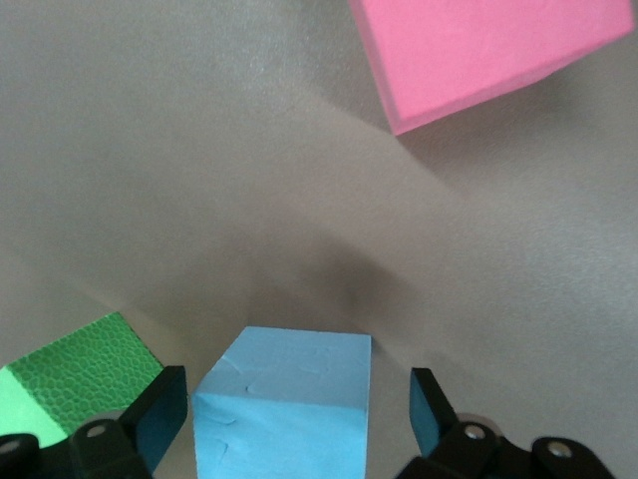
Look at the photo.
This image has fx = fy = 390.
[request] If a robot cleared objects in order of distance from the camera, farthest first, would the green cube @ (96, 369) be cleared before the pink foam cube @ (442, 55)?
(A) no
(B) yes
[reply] (B) yes
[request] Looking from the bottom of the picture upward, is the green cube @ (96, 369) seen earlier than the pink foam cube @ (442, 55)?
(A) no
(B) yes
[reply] (B) yes
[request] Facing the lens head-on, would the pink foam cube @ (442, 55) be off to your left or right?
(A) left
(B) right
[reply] (A) left
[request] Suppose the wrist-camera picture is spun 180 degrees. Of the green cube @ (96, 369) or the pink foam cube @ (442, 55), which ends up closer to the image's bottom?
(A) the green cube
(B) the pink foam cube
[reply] (B) the pink foam cube
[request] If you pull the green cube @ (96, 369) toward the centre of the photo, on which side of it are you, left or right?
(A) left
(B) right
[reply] (B) right
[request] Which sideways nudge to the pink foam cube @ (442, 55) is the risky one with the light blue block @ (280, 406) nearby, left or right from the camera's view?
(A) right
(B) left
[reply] (B) left
